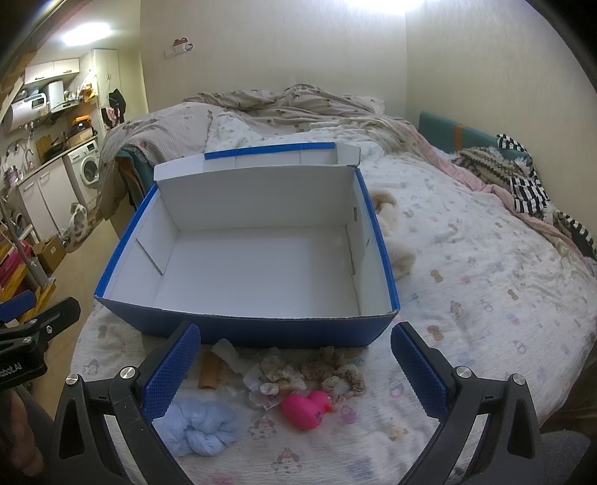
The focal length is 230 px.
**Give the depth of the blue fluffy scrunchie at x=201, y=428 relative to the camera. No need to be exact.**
About 18 cm from the camera.

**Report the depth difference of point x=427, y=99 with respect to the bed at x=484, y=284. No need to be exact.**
Around 84 cm, I think.

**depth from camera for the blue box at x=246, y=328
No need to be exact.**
Around 20 cm.

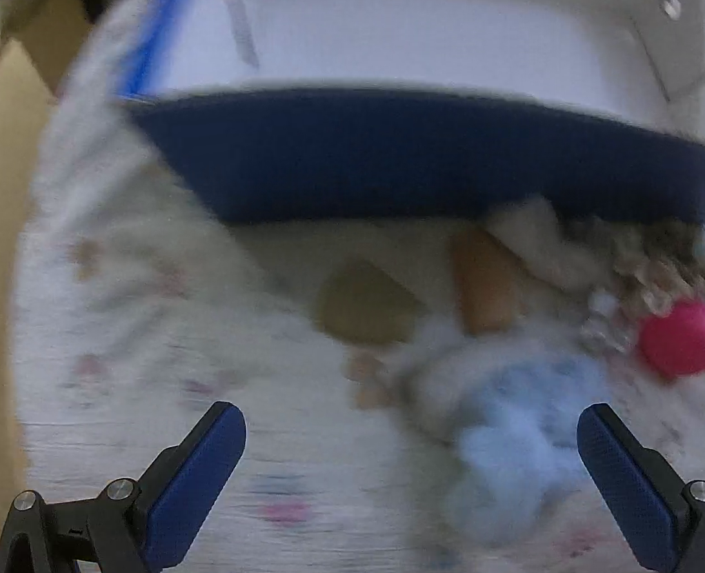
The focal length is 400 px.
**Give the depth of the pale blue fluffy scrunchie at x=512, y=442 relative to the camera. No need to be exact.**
About 15 cm from the camera.

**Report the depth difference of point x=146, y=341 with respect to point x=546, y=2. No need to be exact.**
Around -6 cm, I think.

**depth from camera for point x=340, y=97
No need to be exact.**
Around 9 cm.

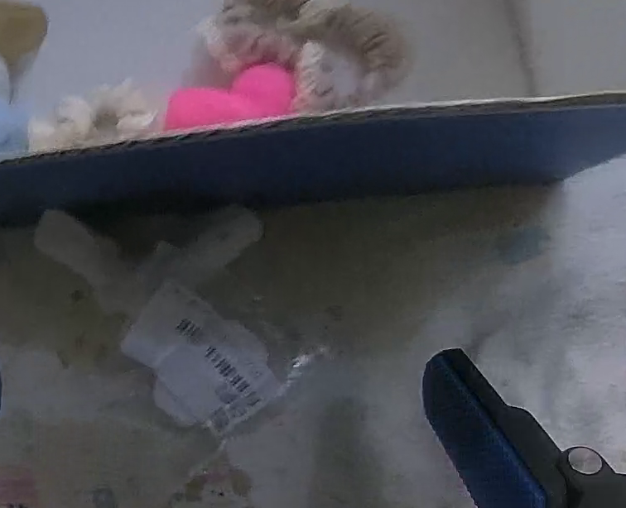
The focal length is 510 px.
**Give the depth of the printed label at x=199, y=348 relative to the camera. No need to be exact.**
About 16 cm from the camera.

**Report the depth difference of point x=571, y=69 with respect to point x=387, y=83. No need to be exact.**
Around -4 cm, I think.

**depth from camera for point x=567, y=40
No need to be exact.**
Around 14 cm.

